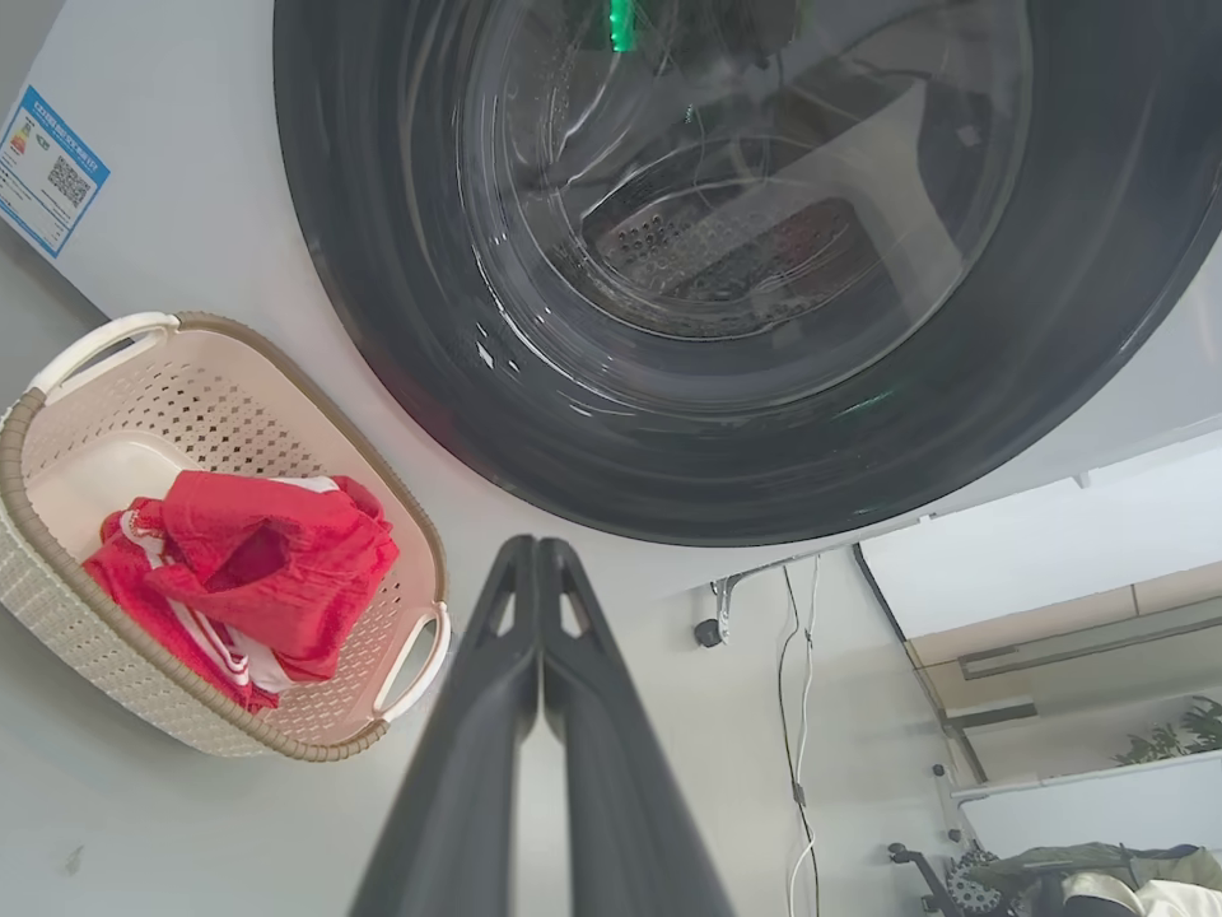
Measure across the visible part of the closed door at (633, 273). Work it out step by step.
True size ≈ 48.0 cm
Edge pixels: (318, 273), (1195, 273)
Size in the image = 1195 − 318 = 877 px
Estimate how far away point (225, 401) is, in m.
0.470
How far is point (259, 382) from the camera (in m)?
0.462
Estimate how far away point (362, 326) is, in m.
0.425
